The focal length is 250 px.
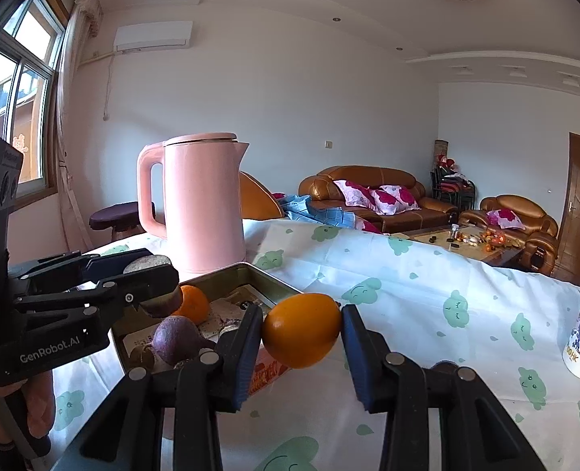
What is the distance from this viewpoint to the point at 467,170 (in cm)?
335.6

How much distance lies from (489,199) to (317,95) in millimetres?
2942

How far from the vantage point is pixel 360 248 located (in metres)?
0.399

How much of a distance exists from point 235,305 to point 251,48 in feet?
9.300

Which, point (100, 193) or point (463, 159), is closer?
point (100, 193)

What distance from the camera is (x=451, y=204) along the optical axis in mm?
3060

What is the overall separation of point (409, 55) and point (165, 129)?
12.047ft

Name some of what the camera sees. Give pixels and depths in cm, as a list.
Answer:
- large orange fruit (301, 329): 10.3 cm

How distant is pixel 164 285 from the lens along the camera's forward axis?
136 millimetres

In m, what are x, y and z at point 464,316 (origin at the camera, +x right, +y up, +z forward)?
(0.248, -0.113, 0.273)

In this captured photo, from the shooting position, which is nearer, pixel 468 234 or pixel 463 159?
pixel 468 234

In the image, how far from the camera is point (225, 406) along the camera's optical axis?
2.46 inches

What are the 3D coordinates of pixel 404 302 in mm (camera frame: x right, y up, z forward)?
(162, -94, 313)

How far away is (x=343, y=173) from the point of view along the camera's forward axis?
2.788 meters

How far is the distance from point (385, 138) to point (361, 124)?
48.8 centimetres

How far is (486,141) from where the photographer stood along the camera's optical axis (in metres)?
2.910

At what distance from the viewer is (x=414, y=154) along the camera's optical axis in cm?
358.6

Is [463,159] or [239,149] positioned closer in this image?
[239,149]
